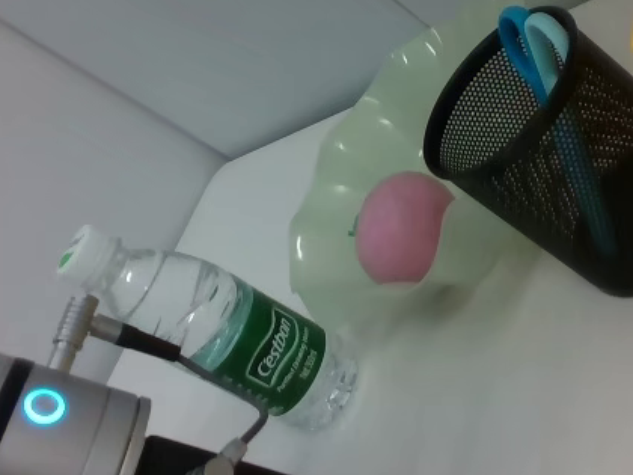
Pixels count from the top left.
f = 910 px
Measured in 3D, the distance from the fruit plate seen at 327,204 to the spot at 186,136 is 44 centimeters.
Measured in 3D, the distance from the pen holder seen at 587,172 to the scissors seen at 540,36 is 6 centimeters.
Measured in 3D, the distance from the spot at 555,3 to the bottle seen at 223,332 is 29 centimeters.
Measured in 3D, the distance from the spot at 199,128 to the spot at 48,291 is 22 centimeters.
Measured in 3D, the distance from the spot at 228,415 to the spot at 632,97 is 41 centimeters.
For the spot at 186,136 versus the fruit plate seen at 327,204, closer to the camera is the fruit plate seen at 327,204.
The estimated depth of the pen holder seen at 587,172 from the camera is 35 centimeters.
